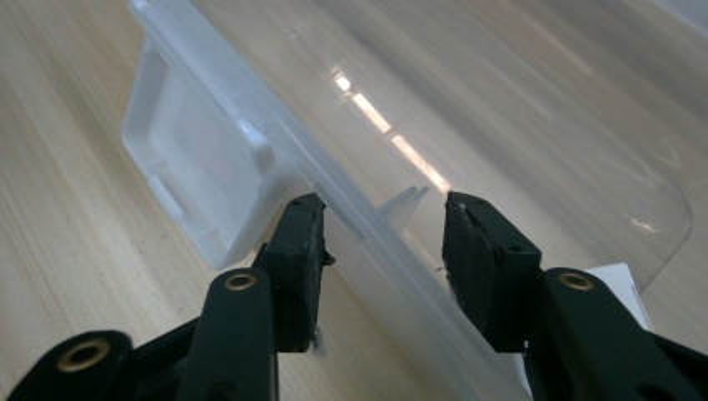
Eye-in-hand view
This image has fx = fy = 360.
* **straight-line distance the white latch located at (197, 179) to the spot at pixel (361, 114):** 0.112 m
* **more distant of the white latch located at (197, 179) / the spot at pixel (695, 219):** the spot at pixel (695, 219)
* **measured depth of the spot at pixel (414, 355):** 0.163 m
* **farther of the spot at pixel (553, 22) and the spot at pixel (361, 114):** the spot at pixel (553, 22)
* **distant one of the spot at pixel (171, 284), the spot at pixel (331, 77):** the spot at pixel (331, 77)
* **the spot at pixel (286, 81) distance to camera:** 0.214 m
